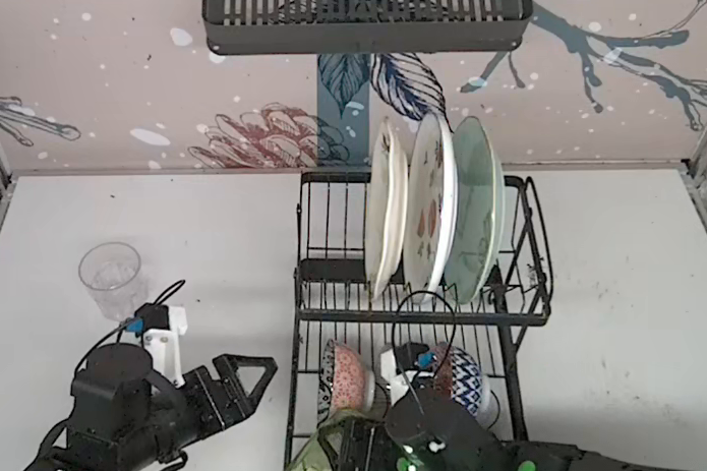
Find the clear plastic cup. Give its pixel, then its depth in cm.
(115, 273), 106.7 cm
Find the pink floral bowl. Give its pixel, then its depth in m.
(350, 370), 0.867 m
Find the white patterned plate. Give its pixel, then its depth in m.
(434, 245), 0.690 m
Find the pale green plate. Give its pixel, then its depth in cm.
(480, 239), 70.6 cm
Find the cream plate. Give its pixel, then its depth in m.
(386, 209), 0.694 m
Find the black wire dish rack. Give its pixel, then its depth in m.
(431, 283), 0.717 m
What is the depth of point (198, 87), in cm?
116.2
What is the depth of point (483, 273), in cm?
71.2
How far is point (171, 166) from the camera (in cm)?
126.9
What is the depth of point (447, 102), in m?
1.195
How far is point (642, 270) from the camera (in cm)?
110.8
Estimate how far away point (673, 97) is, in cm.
118.0
